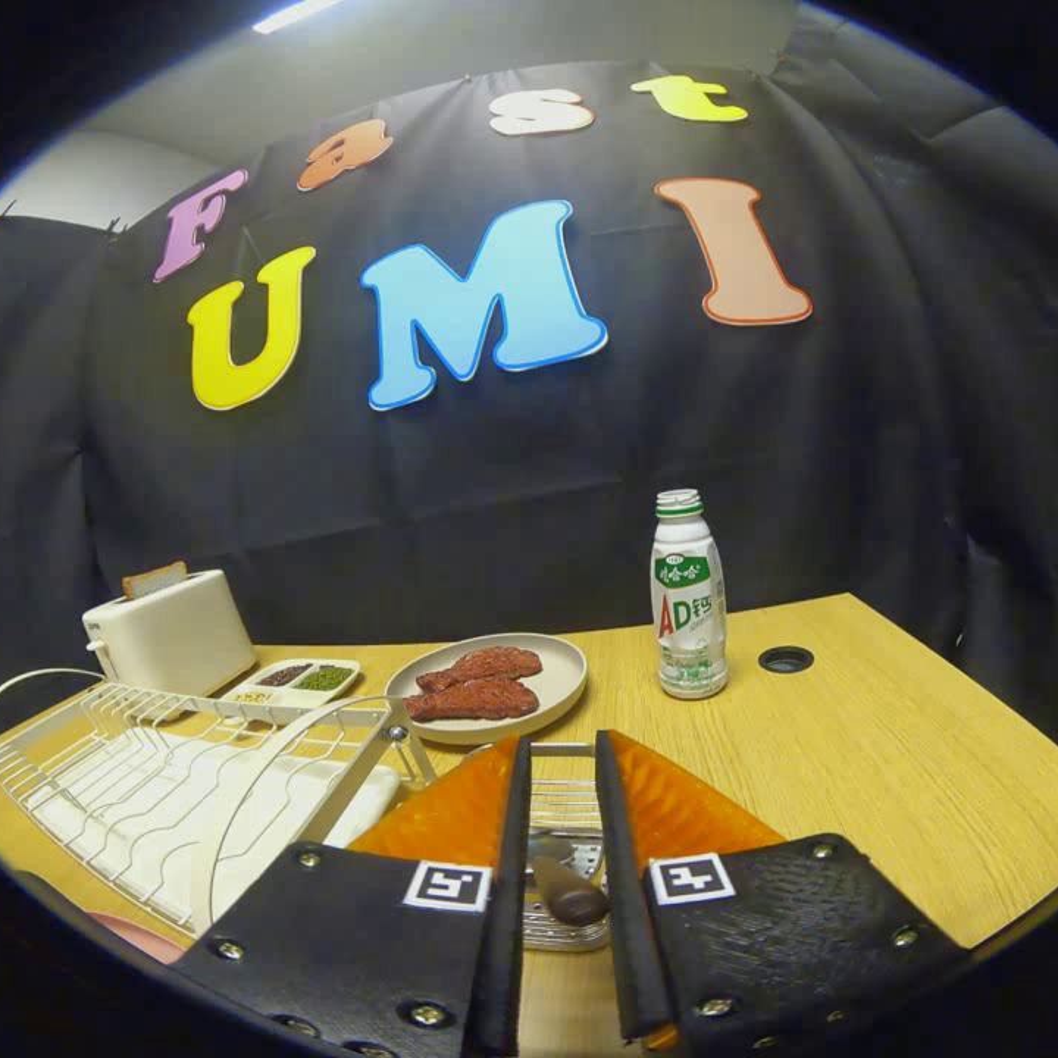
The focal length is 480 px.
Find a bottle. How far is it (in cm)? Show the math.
Location: (689, 595)
Endpoints: (649, 597), (724, 591)
Span in pixels = √((724 - 649)² + (597 - 591)²) = 75 px
Actual span ≈ 6.0 cm
Depth = focal length · actual span / span in pixels = 480 · 6.0 / 75 = 38.4 cm
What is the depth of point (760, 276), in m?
0.501
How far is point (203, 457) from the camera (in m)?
0.645
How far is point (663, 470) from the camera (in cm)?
56.5
